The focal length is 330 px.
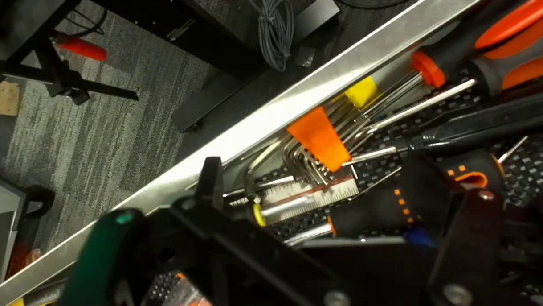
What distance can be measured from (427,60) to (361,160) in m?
0.086

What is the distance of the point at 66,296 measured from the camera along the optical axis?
73 millimetres

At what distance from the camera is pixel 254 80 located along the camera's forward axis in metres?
1.061

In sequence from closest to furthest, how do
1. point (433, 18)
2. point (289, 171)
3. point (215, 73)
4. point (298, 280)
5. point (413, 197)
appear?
point (298, 280)
point (413, 197)
point (433, 18)
point (289, 171)
point (215, 73)

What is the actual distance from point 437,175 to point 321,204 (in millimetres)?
147

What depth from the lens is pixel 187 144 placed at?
3.763 ft

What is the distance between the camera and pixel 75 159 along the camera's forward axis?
1.258 meters

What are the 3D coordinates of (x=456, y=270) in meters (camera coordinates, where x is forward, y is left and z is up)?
(0.072, -0.041, -0.026)

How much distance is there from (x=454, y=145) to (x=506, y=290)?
0.588 feet

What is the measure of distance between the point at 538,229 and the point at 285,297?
9.5cm

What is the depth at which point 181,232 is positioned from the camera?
0.359 ft

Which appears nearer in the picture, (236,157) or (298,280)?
(298,280)

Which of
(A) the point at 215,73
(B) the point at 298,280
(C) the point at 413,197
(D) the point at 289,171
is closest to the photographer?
(B) the point at 298,280

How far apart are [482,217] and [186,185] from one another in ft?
0.658

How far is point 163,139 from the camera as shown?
3.816 ft

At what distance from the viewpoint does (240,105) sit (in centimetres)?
108.6

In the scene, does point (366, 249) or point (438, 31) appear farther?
point (438, 31)

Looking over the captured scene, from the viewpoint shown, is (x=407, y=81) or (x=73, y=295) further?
(x=407, y=81)

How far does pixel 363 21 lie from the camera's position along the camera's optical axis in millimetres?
969

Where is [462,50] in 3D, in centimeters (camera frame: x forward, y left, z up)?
(22.6, -13.1, 7.1)

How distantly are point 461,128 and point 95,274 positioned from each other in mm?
242

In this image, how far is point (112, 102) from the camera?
1.206 m

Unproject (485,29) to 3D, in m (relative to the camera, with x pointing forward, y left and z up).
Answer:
(0.221, -0.143, 0.082)
